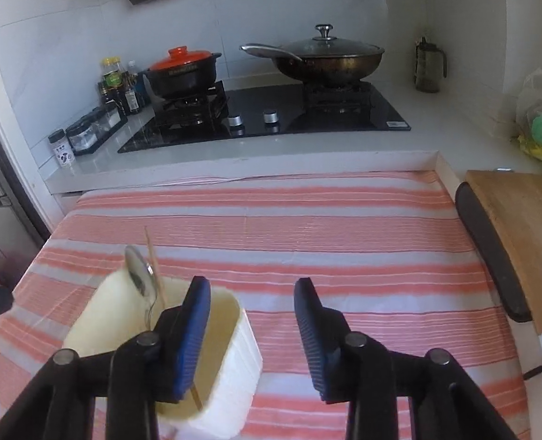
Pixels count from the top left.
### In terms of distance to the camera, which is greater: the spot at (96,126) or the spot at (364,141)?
The spot at (96,126).

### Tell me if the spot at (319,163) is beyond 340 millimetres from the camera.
Yes.

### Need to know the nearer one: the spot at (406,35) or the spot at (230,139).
The spot at (230,139).

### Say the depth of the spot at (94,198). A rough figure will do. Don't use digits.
Six hundred twenty-three millimetres.

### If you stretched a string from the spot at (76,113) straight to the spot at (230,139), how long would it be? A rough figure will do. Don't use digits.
Six hundred two millimetres.

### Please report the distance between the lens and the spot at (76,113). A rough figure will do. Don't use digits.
Seven hundred sixty-six millimetres.

